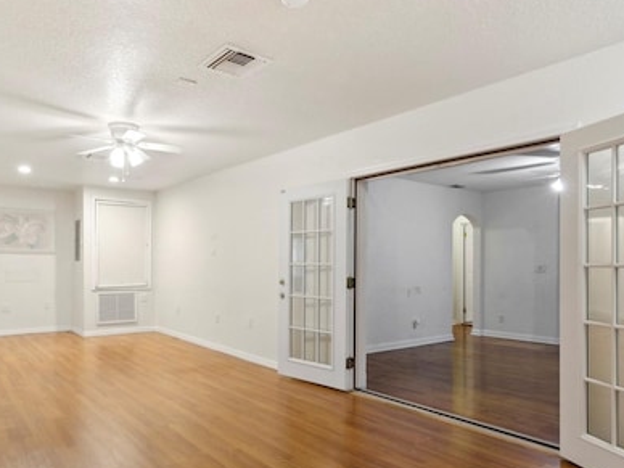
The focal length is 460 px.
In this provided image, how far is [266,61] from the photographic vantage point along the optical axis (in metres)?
3.09

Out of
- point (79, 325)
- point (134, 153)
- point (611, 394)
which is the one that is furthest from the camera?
point (79, 325)

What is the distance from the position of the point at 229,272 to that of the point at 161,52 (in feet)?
12.3

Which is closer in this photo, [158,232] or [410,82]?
[410,82]

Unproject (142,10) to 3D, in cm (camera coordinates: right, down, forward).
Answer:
(-90, -116, 241)

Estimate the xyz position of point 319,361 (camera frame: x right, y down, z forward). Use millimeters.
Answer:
(55, 1321, 4702)

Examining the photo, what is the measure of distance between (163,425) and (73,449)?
2.20ft

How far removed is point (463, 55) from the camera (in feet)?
10.3

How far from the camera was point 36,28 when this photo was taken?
2.50 meters

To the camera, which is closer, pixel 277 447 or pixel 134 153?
pixel 277 447

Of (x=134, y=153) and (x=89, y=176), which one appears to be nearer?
(x=134, y=153)

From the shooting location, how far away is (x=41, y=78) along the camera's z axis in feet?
10.3

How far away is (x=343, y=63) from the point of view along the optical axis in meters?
3.17

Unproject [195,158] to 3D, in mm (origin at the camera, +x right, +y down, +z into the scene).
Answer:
(-1479, -931, 5692)

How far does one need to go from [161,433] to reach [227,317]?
3.06 metres

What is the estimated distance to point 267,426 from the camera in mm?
3387

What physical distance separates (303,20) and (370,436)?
275 centimetres

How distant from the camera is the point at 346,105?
3.97 meters

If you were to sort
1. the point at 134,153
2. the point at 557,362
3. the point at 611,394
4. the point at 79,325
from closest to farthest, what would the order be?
1. the point at 611,394
2. the point at 134,153
3. the point at 557,362
4. the point at 79,325

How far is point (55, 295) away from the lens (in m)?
7.76

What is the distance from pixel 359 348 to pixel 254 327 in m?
1.65

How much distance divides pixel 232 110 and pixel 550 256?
6204mm

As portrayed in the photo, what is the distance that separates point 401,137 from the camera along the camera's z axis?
423 cm
